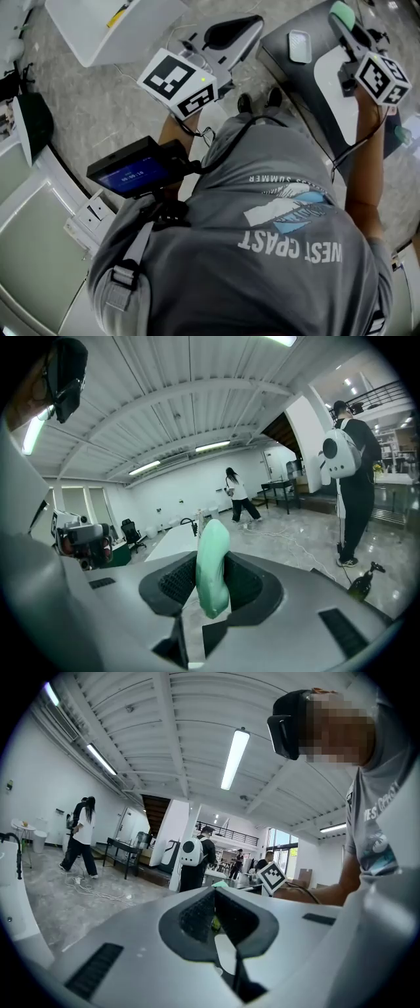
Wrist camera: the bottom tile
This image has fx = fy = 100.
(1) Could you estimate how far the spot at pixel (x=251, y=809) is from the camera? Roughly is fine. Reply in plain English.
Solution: Seen from the camera, the spot at pixel (x=251, y=809) lies at a depth of 2.6 m.
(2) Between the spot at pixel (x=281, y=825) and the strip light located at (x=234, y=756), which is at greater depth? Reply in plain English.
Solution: Between the strip light located at (x=234, y=756) and the spot at pixel (x=281, y=825), the one that lies farther from the camera is the spot at pixel (x=281, y=825).
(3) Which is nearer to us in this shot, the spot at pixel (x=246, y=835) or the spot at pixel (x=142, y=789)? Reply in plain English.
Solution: Comparing how far the spot at pixel (x=246, y=835) and the spot at pixel (x=142, y=789) are from the camera, the nearer is the spot at pixel (x=142, y=789).
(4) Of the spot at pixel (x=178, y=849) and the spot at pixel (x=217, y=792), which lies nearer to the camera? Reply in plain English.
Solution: From the camera's viewpoint, the closer of the spot at pixel (x=178, y=849) and the spot at pixel (x=217, y=792) is the spot at pixel (x=217, y=792).
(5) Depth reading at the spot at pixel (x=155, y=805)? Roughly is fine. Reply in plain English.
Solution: Looking through the camera, the spot at pixel (x=155, y=805) is about 3.4 m away.
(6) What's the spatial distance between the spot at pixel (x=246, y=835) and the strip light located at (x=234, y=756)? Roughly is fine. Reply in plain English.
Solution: The vector from the spot at pixel (x=246, y=835) to the strip light located at (x=234, y=756) has a length of 4.7 m.
